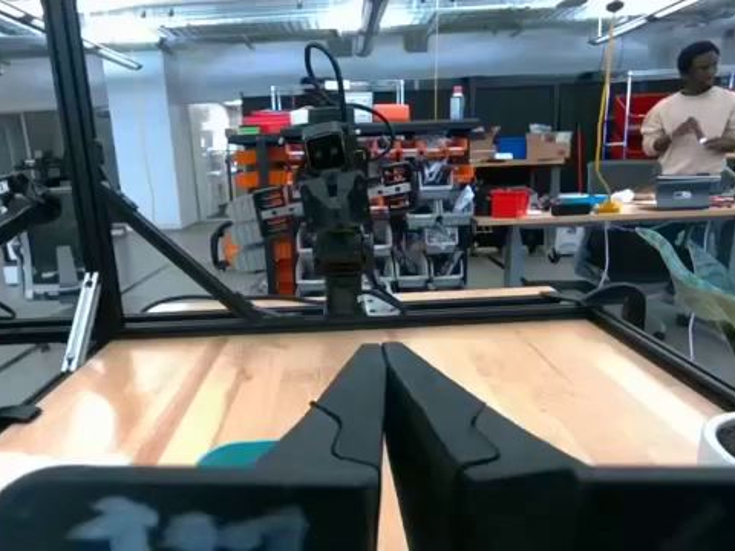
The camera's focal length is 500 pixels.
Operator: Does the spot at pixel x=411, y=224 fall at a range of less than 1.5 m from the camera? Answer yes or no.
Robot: No.
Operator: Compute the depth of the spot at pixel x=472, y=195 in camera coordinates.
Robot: Approximately 2.21 m.
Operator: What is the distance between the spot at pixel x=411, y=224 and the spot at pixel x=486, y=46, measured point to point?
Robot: roughly 2.73 m
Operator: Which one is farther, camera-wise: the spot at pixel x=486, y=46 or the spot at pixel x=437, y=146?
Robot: The spot at pixel x=486, y=46 is further.
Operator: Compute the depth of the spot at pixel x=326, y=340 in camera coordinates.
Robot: Approximately 0.69 m.
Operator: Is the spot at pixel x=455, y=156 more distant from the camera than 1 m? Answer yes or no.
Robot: Yes.
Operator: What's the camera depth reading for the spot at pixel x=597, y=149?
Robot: That's 3.69 m.
